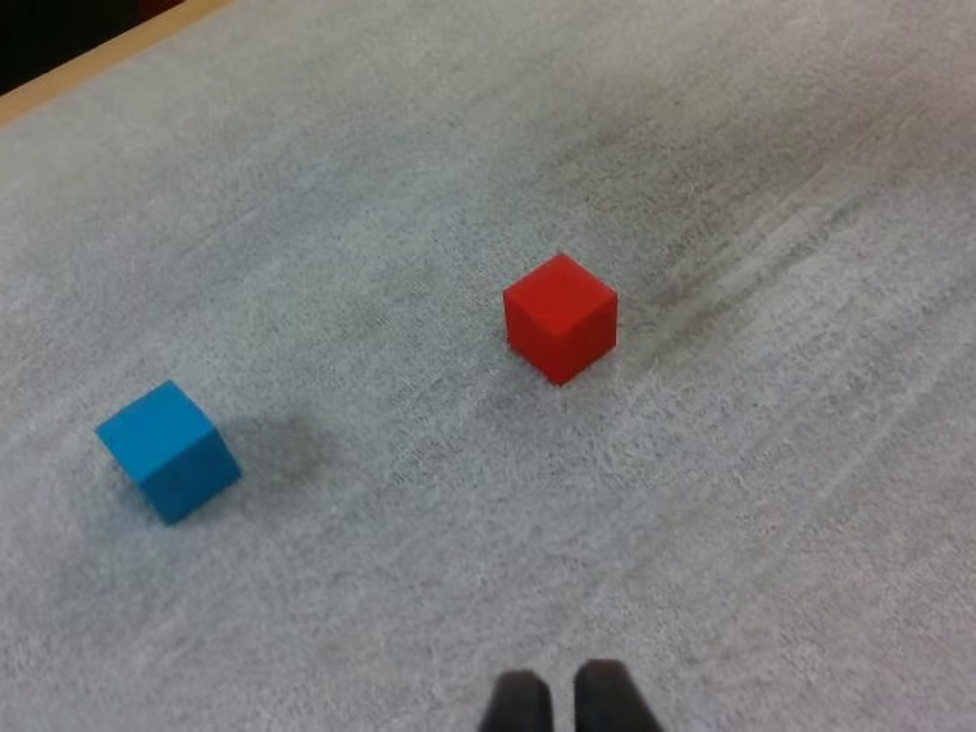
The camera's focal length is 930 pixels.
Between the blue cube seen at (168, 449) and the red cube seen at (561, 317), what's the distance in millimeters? 179mm.
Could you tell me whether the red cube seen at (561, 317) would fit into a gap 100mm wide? Yep.
